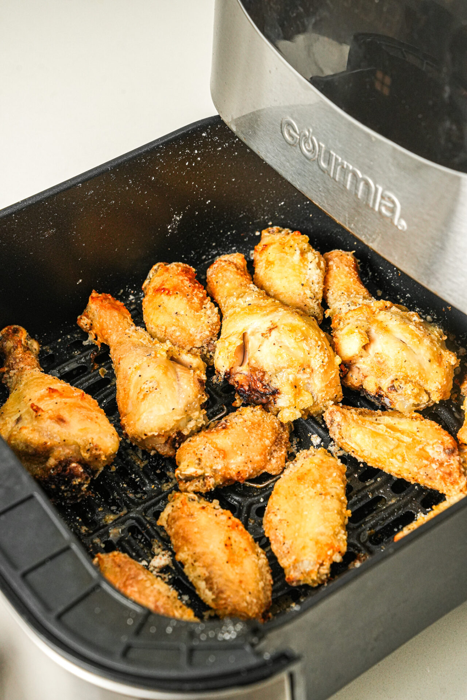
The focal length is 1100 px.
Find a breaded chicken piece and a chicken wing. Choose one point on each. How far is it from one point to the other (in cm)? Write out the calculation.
Breaded chicken piece: at (270, 346), depth ≈ 57.7 cm
Chicken wing: at (147, 378), depth ≈ 57.0 cm
Difference across the image ≈ 6.6 cm
Depth difference = 57.7 - 57.0 = 0.7 cm
Straight-line distance = √(difference across the image² + depth difference²) = √(6.6² + 0.7²) = 6.6 cm
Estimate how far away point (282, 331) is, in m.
0.579
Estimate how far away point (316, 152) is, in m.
0.485
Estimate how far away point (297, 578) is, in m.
0.523
